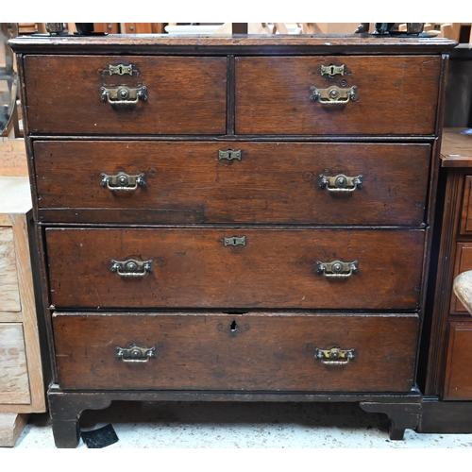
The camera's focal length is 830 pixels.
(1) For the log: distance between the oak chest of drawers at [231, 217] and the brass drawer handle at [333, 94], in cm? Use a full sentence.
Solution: The vector from the oak chest of drawers at [231, 217] to the brass drawer handle at [333, 94] has a length of 37.7 centimeters.
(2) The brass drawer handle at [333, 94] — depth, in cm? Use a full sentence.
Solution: The z-distance from the camera to the brass drawer handle at [333, 94] is 189.4 centimeters.
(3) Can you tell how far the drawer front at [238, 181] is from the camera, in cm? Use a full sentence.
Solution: The estimated depth of the drawer front at [238, 181] from the camera is 197.0 centimeters.
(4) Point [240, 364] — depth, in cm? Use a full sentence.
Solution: From where the picture was taken, point [240, 364] is about 212.4 centimeters away.
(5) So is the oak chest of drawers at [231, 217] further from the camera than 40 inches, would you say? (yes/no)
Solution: yes
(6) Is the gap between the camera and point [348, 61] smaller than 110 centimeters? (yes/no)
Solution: no
